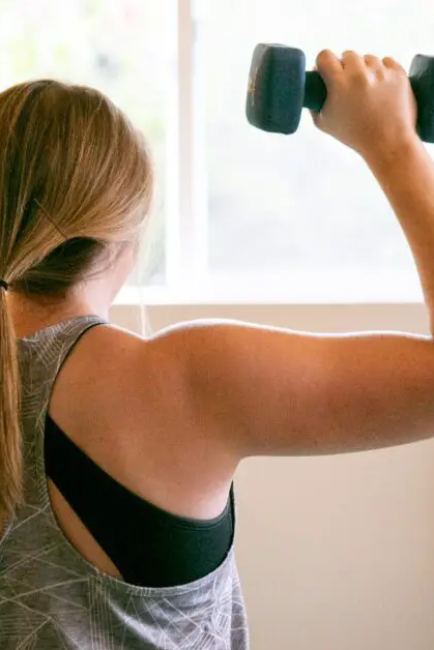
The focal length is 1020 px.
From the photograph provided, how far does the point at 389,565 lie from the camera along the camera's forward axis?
226 centimetres

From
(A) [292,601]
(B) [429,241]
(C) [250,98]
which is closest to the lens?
(B) [429,241]

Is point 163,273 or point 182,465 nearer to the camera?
point 182,465

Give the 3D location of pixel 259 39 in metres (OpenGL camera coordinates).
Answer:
(0.10, 0.66, -2.34)

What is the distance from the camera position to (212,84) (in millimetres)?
2361

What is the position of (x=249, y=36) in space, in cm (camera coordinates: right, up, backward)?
(8, 68, -236)

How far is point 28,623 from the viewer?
902 millimetres

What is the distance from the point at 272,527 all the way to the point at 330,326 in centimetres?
45

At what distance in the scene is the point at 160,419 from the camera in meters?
0.88

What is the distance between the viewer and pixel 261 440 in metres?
0.88

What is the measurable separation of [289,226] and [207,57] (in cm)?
44

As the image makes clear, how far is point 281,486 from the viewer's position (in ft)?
7.35

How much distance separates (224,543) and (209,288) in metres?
1.47

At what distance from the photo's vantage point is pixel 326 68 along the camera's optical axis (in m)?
0.93

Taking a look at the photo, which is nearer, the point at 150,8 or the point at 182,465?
the point at 182,465

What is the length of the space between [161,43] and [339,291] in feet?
2.35

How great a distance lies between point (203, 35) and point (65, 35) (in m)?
0.32

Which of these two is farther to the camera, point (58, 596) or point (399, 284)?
point (399, 284)

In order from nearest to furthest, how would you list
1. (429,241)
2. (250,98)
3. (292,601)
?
(429,241) → (250,98) → (292,601)

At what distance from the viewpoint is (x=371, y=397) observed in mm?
846

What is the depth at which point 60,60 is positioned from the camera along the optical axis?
2355 mm

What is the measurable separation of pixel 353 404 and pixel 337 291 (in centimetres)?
153

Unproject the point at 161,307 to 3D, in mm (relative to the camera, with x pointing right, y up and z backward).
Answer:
(-121, 37, -2211)
